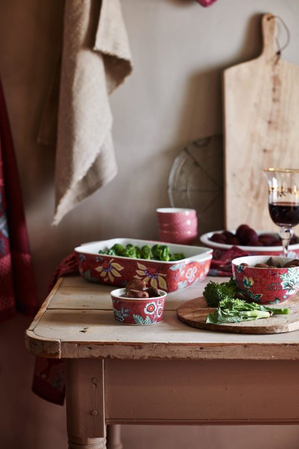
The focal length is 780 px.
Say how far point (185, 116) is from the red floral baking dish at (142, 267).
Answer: Approx. 2.1 feet
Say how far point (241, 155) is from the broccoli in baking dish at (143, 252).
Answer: Approx. 1.7 feet
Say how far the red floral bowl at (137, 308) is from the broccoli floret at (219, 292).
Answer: Approx. 0.5 feet
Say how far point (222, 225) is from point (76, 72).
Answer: Approx. 1.9 feet
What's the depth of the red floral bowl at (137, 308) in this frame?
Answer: Approx. 4.4 feet
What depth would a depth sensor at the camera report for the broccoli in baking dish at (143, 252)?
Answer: Approx. 5.3 feet
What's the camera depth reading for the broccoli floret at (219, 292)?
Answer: Approx. 4.6 feet
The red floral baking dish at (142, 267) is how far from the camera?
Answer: Approx. 5.0 feet
